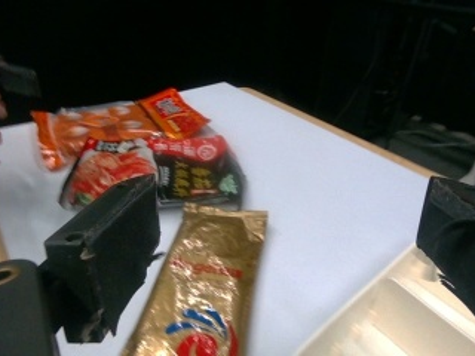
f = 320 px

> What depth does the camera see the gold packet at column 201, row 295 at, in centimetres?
27.1
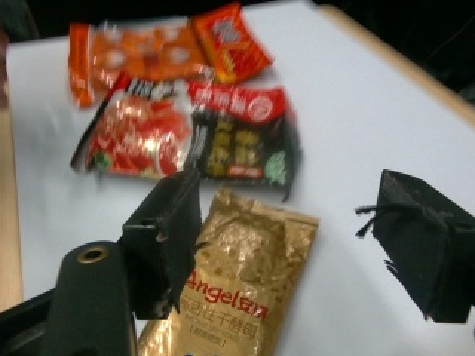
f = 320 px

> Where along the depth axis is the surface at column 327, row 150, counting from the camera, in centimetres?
35.5
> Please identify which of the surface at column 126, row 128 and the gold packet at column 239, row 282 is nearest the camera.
gold packet at column 239, row 282
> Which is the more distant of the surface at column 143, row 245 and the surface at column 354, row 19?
surface at column 354, row 19
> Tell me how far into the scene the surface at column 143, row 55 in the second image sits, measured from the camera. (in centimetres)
43.1
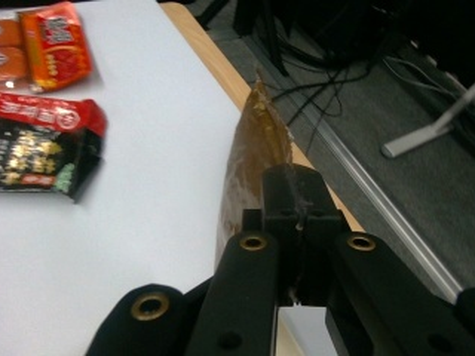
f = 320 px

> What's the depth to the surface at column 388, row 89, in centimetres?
167.9
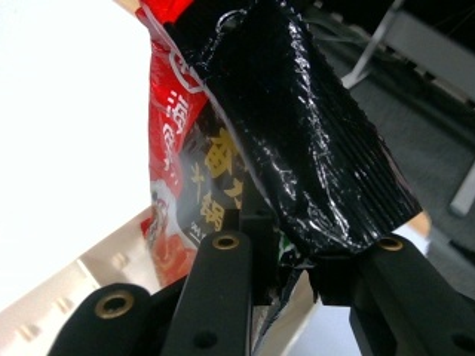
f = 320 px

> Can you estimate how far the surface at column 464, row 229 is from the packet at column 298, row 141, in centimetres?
149.0
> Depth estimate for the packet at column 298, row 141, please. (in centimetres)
7.6
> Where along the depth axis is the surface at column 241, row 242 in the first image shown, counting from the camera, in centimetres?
32.8
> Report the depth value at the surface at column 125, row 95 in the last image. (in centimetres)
39.7
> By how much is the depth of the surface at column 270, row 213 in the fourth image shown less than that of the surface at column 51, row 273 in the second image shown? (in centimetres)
18.8
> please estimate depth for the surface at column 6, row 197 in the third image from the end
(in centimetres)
32.0
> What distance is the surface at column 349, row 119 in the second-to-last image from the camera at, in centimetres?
150.8
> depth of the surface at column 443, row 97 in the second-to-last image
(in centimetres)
173.5
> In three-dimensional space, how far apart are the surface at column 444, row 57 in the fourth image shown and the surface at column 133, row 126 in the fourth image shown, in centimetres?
148.4
